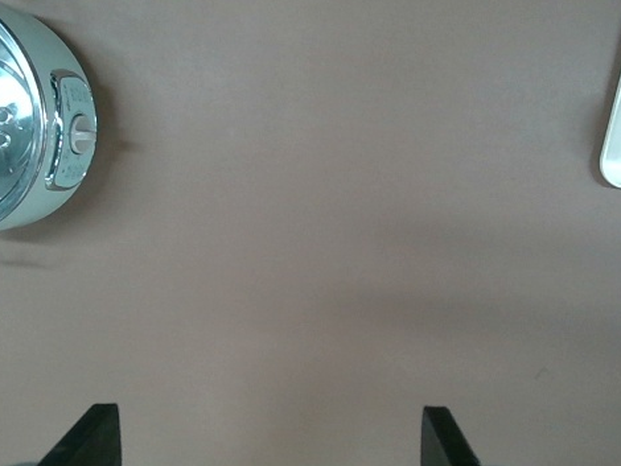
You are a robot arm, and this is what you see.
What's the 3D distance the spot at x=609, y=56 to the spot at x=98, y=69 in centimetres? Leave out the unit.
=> 59.3
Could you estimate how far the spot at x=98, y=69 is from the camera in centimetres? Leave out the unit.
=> 59.1
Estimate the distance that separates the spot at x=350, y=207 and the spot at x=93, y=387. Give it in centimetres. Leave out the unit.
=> 41.0
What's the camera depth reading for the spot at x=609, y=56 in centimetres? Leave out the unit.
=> 59.5
